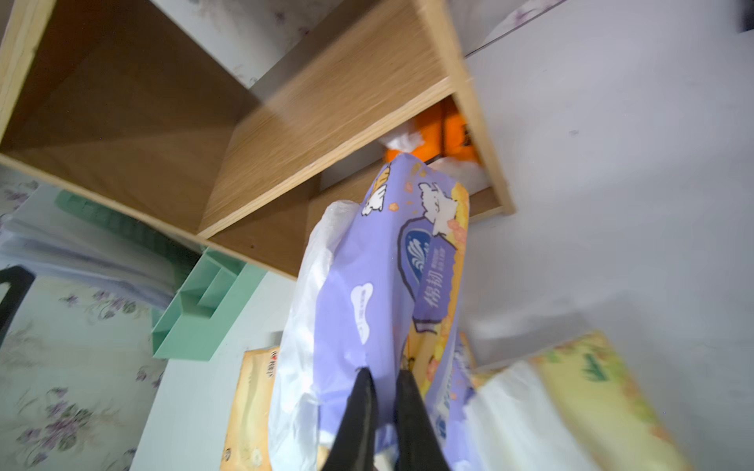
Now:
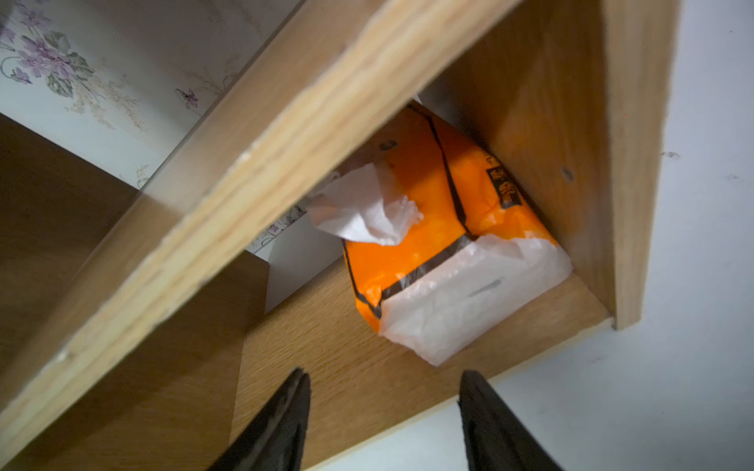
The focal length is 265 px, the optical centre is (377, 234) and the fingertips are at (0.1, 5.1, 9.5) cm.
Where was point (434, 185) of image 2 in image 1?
[431, 132]
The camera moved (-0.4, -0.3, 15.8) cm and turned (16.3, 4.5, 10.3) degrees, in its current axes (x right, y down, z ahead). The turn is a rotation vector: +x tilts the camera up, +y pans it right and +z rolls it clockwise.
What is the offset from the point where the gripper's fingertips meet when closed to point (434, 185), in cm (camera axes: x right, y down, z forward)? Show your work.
Match in image 1: (431, 132)
Lens distortion: small, but non-square pixels can throw off triangulation
Depth by eye ≈ 12.2 cm
Right of the camera ≈ 2.6 cm
Down from the camera ≈ -2.1 cm
Offset = (right, down, depth) - fingertips = (2.6, -2.1, 12.2) - (0.1, 5.1, 9.5) = (2.5, -7.2, 2.7) cm
Between the fingers? no
